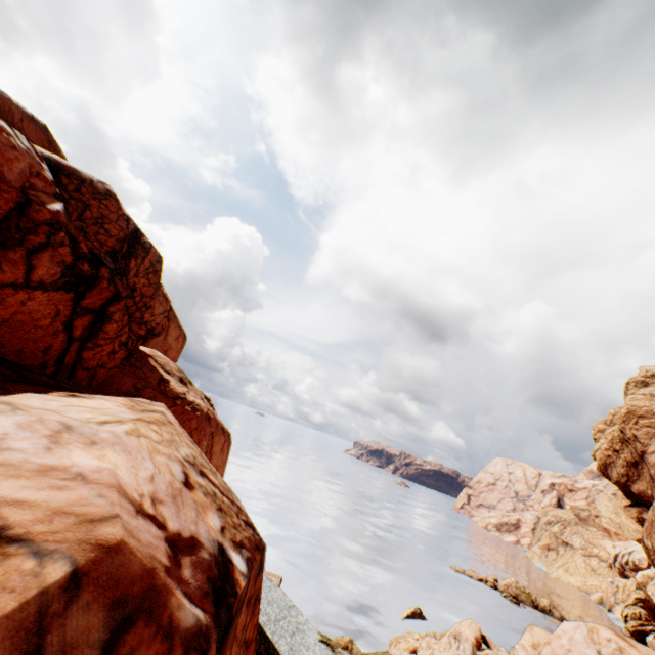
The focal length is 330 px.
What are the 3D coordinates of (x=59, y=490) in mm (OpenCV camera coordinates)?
(-3278, 2000, 4012)

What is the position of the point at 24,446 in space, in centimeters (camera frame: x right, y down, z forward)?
(-421, 166, 455)

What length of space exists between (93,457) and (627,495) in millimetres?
63751

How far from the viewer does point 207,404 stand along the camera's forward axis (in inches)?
973

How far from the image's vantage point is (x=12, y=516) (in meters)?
3.47

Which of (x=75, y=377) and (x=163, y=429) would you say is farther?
(x=75, y=377)

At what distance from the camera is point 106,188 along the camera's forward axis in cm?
1414

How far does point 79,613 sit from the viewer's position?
121 inches

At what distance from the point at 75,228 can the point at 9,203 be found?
8.26 ft

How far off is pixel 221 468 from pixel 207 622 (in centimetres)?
2544

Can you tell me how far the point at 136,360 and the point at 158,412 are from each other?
35.6 ft

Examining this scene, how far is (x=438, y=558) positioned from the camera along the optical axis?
62562 mm

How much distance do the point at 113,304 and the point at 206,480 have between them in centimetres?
920

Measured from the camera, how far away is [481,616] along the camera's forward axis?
1710 inches

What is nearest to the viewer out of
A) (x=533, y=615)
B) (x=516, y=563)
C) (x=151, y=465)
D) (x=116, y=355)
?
(x=151, y=465)

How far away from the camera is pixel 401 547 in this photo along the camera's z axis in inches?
2437

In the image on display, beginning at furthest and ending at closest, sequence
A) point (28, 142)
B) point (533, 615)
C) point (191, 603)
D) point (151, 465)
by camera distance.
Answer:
point (533, 615), point (28, 142), point (151, 465), point (191, 603)

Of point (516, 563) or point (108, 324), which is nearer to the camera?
point (108, 324)

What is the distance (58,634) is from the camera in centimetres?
289

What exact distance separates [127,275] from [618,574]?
109 meters

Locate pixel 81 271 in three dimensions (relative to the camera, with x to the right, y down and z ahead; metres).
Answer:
(-8.53, -1.93, 11.35)

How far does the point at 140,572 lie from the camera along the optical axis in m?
3.69
